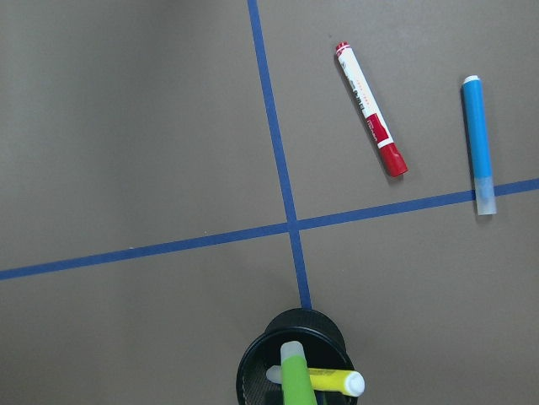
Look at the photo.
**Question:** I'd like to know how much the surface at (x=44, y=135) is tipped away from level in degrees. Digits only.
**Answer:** 0

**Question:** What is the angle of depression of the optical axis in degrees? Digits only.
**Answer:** 81

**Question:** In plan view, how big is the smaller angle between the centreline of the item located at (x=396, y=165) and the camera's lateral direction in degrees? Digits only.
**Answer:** 68

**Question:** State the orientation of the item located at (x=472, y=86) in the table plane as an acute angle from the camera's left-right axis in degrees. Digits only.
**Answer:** 85

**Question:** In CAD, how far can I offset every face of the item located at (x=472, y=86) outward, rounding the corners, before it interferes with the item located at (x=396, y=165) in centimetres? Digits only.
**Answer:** 6.1

